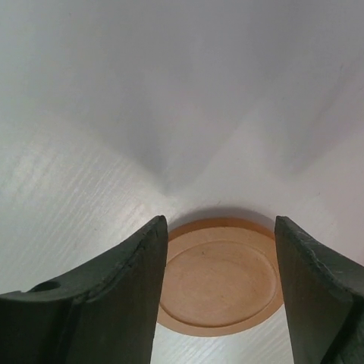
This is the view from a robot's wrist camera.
State the distance between the gripper fingertips and the coaster at [220, 276]. 1.6 inches.
